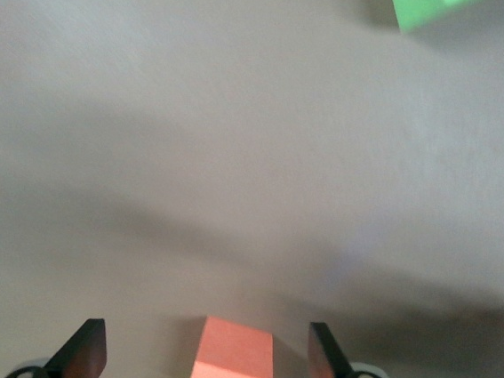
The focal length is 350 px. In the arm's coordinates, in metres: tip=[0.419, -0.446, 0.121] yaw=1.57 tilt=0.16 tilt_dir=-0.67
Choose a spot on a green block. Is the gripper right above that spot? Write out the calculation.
Green block: pixel (431, 5)
Where the gripper would land: (231, 251)
Gap right in the image ≈ 0.124 m
Gap up in the image ≈ 0.167 m
Image right, in the arm's axes = (cos(yaw), sin(yaw)) = (cos(1.57), sin(1.57)) = (0.001, 1.000)
Image up, in the arm's axes = (-sin(yaw), cos(yaw)) = (-1.000, 0.001)
Move = gap right × image right + gap up × image up = 0.124 × (0.001, 1.000) + 0.167 × (-1.000, 0.001) = (-0.167, 0.124) m
Target = tip + move = (0.419, -0.446) + (-0.167, 0.124) = (0.252, -0.322) m
Length of the move = √((-0.167)² + 0.124²) = 0.208 m
Lined up (within 0.02 m)? 0.208 ≥ 0.02, so no
